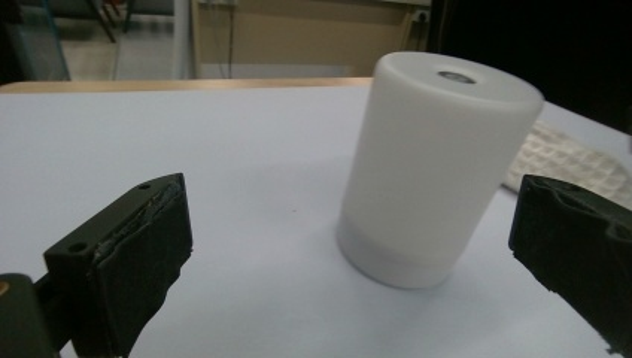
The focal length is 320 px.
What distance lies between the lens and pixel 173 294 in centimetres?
17.8

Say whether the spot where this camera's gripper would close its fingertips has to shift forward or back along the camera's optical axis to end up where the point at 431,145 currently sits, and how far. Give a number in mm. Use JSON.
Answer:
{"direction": "forward", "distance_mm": 38}

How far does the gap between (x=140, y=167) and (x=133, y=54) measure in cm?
275.9

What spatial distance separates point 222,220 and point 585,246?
20.5 centimetres

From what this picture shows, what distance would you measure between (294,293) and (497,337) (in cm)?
11.8

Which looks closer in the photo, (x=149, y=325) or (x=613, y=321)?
(x=613, y=321)

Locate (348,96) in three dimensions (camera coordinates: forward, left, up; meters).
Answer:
(0.464, -0.046, 0.119)

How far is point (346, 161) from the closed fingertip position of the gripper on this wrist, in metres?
0.205

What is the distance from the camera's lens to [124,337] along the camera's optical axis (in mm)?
65

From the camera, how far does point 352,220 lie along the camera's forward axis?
198 millimetres

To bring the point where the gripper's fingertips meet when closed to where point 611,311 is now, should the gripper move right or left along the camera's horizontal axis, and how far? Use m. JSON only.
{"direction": "right", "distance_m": 0.048}

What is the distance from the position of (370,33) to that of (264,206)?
1.738 m

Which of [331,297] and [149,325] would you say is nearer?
[149,325]

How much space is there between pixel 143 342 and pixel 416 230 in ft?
0.485

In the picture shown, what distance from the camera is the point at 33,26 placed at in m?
1.267

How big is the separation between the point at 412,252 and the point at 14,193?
0.271 meters

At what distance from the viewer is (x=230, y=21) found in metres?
1.473

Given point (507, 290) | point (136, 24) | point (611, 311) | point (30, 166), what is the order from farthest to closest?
point (136, 24)
point (30, 166)
point (507, 290)
point (611, 311)

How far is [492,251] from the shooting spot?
9.46 inches

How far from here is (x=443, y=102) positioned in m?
0.142

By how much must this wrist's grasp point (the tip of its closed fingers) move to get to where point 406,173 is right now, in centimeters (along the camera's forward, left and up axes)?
(4.9, -3.5, 0.5)

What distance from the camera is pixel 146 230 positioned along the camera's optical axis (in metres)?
0.071

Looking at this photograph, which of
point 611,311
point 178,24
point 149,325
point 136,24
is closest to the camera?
point 611,311

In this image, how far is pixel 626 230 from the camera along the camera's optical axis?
0.200 feet

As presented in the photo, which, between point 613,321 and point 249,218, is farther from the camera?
point 249,218

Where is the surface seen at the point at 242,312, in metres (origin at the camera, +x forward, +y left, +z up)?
(0.175, 0.040, -0.072)

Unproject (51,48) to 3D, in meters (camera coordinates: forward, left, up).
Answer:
(1.407, 1.159, 0.573)
